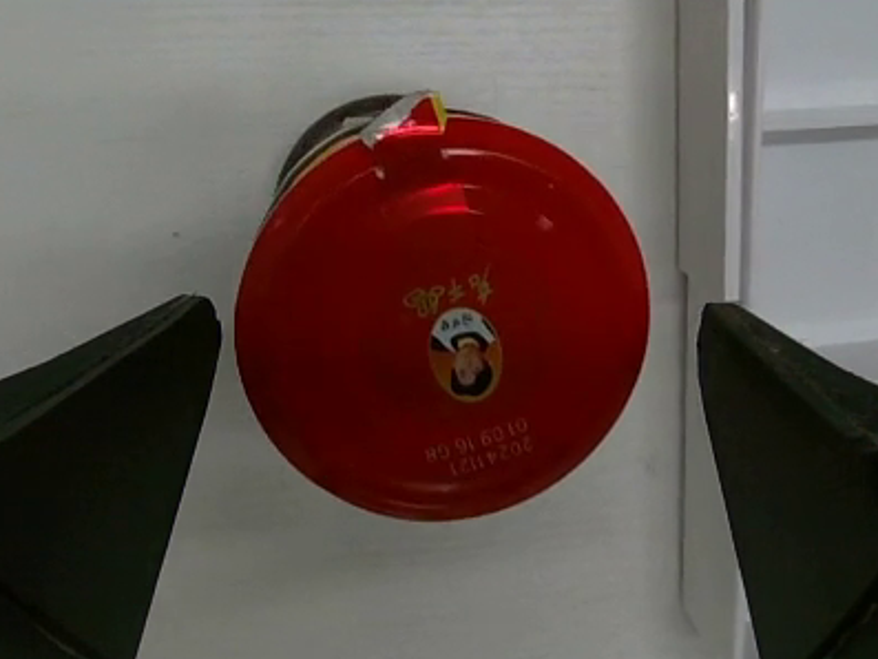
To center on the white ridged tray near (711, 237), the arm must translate right.
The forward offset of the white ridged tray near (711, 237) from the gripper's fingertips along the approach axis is 3 in.
